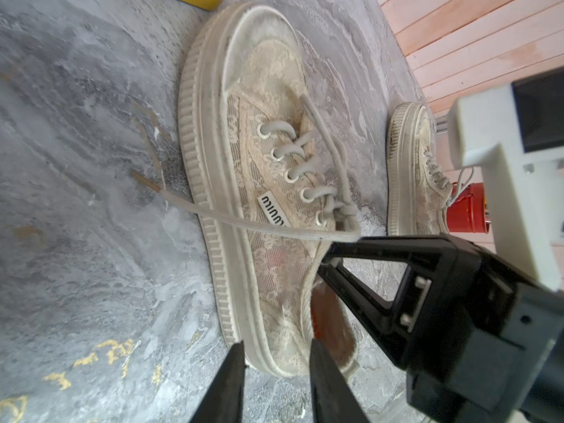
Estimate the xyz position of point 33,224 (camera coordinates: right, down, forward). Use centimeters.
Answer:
(-11.7, 0.6, 10.9)

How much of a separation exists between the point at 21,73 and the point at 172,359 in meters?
0.164

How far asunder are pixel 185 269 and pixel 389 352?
0.131 metres

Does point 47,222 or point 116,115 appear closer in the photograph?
point 47,222

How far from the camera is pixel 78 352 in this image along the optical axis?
11.8cm

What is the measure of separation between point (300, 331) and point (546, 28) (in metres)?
0.678

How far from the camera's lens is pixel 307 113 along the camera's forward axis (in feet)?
0.596

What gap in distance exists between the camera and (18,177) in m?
0.106

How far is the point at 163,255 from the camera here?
0.149m

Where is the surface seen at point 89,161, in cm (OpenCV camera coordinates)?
(-10.3, -2.5, 12.5)

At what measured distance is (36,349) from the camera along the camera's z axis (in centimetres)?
10.8

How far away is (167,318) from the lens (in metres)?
0.149

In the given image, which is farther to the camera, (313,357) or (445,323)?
(445,323)

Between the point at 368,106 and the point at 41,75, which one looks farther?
the point at 368,106

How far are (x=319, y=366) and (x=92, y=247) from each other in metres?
0.126

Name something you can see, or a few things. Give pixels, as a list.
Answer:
- reddish-brown insole [329, 325]
- beige lace-fabric platform sneaker [268, 176]

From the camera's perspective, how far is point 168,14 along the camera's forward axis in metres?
0.158

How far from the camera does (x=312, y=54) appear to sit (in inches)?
10.55
